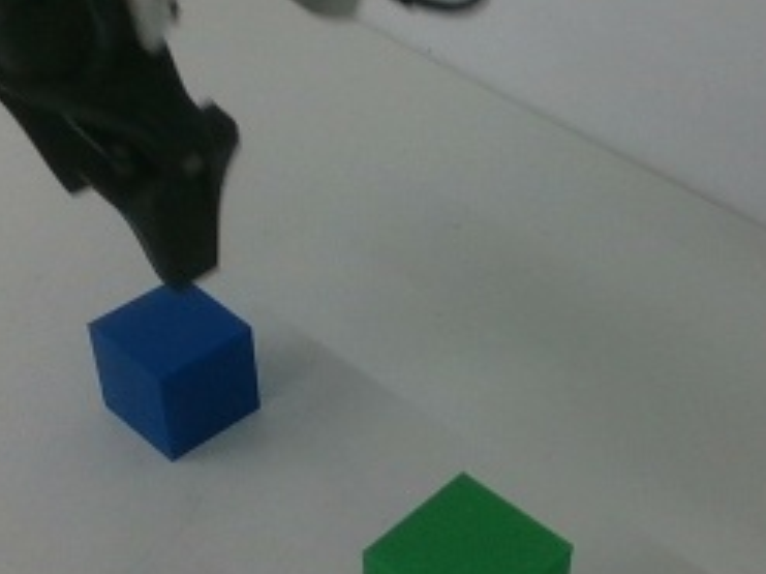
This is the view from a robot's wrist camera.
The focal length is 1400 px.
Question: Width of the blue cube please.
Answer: It measures about 7.3 cm.

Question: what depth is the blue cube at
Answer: The camera is 58.5 cm from the blue cube.

